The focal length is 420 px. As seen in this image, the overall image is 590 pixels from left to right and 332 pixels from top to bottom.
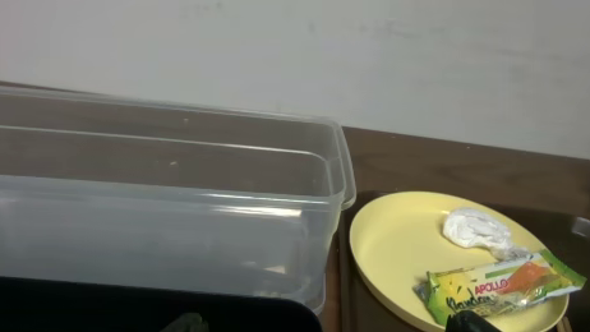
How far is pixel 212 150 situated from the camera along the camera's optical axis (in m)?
0.374

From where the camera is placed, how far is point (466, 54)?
21.46 inches

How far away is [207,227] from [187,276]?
52 mm

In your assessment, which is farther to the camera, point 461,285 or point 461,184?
point 461,184

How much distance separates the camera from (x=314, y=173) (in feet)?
1.214

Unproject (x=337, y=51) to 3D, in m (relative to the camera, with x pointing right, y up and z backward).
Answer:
(0.058, 0.153, -0.562)

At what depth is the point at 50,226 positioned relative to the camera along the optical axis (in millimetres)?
263

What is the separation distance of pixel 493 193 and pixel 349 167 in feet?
0.943

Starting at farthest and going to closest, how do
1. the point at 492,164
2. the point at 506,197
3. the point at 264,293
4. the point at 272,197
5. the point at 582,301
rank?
the point at 492,164
the point at 506,197
the point at 582,301
the point at 264,293
the point at 272,197

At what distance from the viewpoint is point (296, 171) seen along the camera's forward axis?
14.85 inches

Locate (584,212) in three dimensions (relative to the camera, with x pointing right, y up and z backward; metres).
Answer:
(0.343, -0.055, -0.463)

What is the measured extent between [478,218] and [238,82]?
371 mm

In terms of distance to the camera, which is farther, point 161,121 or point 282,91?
point 282,91

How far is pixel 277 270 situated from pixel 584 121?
53.6 centimetres

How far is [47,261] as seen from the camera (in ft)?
0.926

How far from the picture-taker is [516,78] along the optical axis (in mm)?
554

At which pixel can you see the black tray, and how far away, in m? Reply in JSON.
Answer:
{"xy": [28, 327], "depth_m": 0.263}

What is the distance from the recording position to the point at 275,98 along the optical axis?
1.974ft
